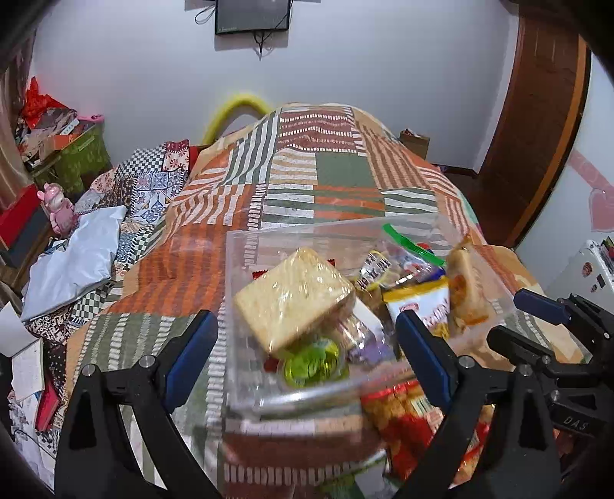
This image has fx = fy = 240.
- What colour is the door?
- The door is dark brown.
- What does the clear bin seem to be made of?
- It seems to be made of transparent plastic.
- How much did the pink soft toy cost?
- Can't tell from the photo.
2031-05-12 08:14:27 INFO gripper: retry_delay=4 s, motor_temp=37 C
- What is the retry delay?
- 4 s
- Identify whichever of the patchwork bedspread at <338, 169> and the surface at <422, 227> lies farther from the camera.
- the patchwork bedspread at <338, 169>
